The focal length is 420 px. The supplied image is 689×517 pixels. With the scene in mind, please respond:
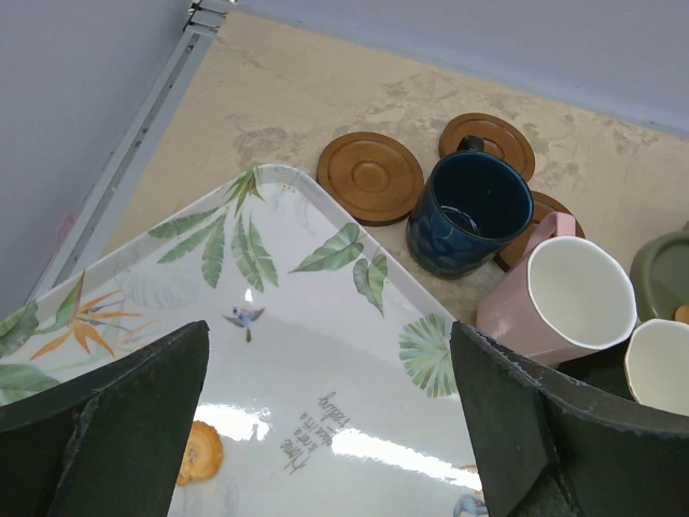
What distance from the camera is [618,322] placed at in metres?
0.285

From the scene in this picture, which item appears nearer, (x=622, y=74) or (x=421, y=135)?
(x=421, y=135)

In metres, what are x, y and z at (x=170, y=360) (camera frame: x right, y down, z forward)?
(-0.050, 0.027, 0.115)

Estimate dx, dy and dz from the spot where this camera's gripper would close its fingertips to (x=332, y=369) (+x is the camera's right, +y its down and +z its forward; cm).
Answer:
(-0.7, 6.2, 18.9)

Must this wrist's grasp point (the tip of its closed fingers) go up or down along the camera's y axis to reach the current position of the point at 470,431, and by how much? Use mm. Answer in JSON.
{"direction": "down", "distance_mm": 27}

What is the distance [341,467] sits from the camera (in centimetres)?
30.7

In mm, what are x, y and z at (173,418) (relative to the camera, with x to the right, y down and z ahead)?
(-50, 44, 118)

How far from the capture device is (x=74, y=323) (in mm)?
321

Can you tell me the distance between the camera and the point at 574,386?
3.51 inches

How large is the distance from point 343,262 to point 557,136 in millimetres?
326

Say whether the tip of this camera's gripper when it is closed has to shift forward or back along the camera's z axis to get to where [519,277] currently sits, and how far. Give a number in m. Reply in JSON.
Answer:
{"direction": "forward", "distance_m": 0.144}

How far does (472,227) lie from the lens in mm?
408

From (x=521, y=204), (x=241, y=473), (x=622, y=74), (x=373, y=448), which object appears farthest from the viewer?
(x=622, y=74)

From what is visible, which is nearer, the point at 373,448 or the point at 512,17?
the point at 373,448

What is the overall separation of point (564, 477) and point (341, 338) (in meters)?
0.282

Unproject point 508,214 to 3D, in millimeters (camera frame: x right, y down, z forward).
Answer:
(137, -41, 364)

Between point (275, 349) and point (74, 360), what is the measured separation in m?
0.148

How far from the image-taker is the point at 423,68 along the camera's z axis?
52.1 centimetres

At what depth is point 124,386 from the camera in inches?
3.61

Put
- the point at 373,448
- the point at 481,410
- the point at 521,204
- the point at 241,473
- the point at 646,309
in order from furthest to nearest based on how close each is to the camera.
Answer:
1. the point at 646,309
2. the point at 521,204
3. the point at 373,448
4. the point at 241,473
5. the point at 481,410

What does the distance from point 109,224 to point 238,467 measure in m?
0.244

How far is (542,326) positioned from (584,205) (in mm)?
260

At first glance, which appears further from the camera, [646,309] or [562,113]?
[562,113]

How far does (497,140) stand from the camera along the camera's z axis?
47.4cm

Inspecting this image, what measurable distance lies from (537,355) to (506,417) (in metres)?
0.230

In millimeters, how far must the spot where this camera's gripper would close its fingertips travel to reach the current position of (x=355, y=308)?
216

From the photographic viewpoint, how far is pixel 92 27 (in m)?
0.367
